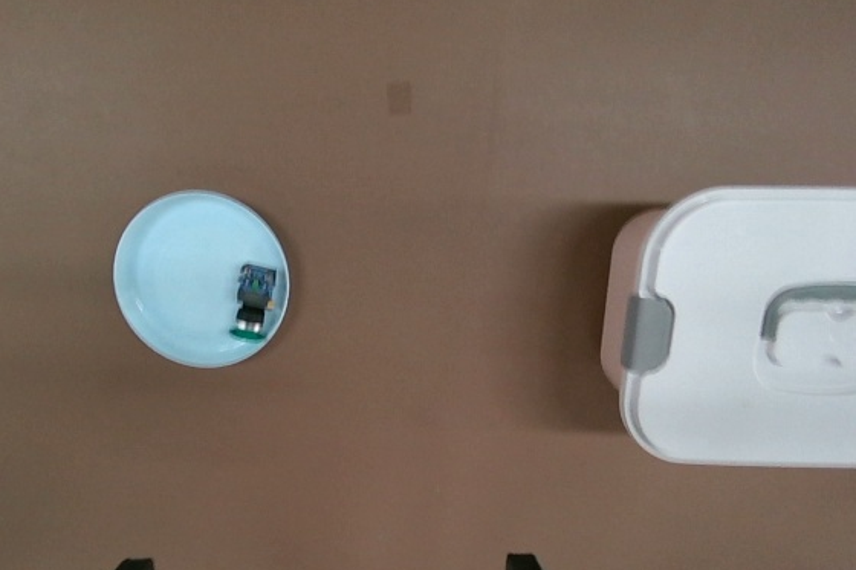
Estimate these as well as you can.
Prompt: How wide is the light blue plate at (181, 251), so I know how far to open the claw? (in millimetres) Answer in JSON.
Response: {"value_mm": 182}

Prompt: Tell me how far into the scene the light blue plate at (181, 251) sits, measured from the camera. (in millimetres) Answer in JSON.
Response: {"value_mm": 626}

